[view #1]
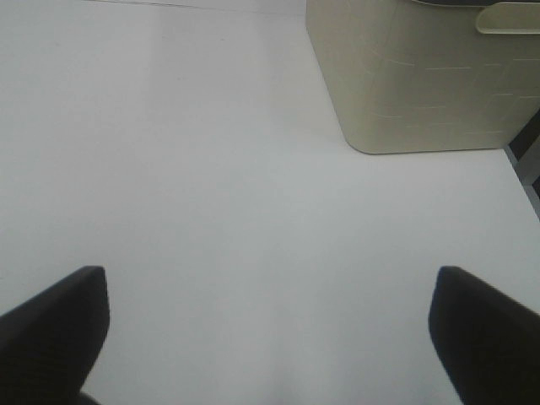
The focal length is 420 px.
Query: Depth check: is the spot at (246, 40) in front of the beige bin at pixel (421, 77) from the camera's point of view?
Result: No.
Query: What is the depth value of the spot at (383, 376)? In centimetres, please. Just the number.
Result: 33.6
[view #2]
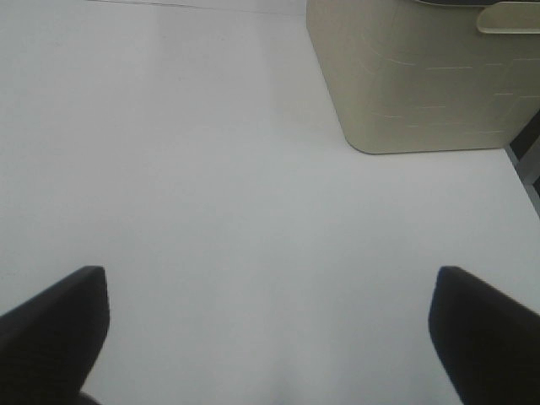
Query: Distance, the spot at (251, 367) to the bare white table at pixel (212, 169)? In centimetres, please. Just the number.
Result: 21.1
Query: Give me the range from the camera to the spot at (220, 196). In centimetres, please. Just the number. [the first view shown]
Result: 43.8
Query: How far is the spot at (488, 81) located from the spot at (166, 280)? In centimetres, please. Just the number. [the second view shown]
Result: 36.0
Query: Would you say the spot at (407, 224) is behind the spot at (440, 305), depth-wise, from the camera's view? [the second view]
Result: Yes.
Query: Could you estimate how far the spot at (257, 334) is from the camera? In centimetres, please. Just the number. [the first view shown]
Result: 35.1
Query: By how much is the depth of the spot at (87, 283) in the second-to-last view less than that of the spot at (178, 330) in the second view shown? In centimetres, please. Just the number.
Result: 24.4
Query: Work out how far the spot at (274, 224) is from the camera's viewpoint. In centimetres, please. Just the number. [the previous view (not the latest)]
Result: 42.0
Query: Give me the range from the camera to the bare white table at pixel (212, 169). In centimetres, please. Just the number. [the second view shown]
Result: 46.1
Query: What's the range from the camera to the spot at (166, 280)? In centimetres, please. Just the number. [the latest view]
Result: 37.6
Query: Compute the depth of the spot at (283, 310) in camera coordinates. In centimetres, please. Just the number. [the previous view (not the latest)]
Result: 36.5
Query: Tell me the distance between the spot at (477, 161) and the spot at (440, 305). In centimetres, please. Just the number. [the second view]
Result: 42.8
